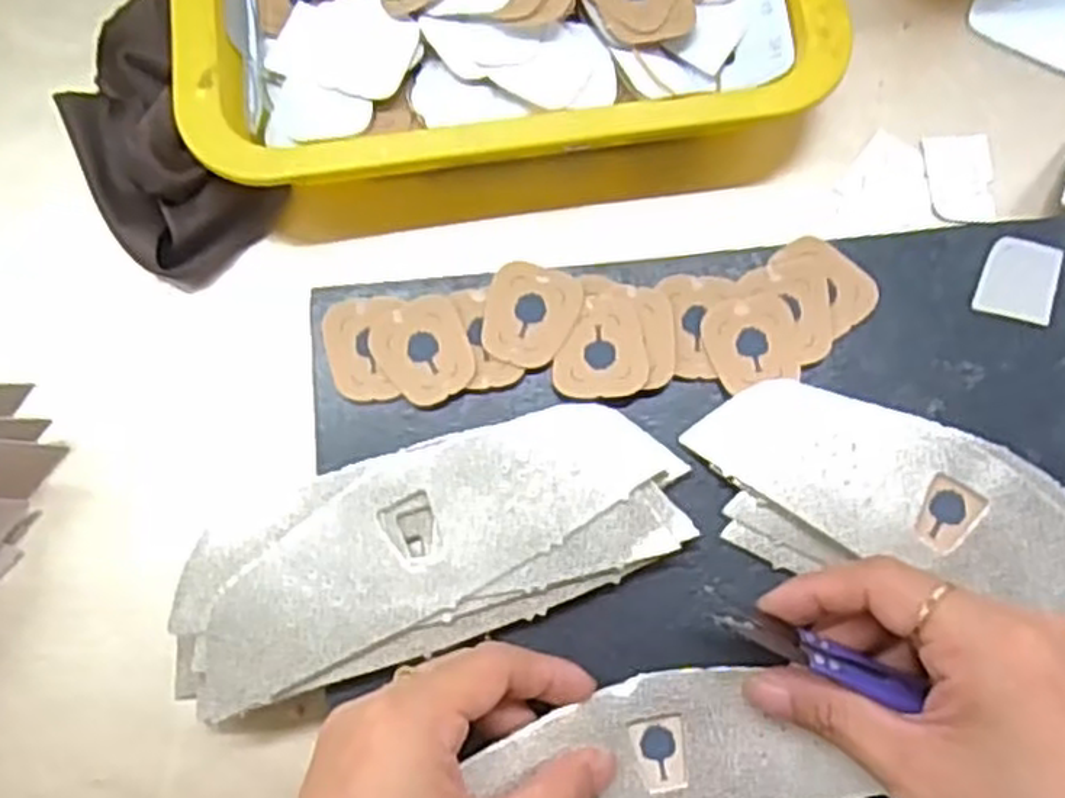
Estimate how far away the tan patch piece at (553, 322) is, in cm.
34.9
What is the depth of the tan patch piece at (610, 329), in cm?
34.6
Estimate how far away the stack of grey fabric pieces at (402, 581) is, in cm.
32.5
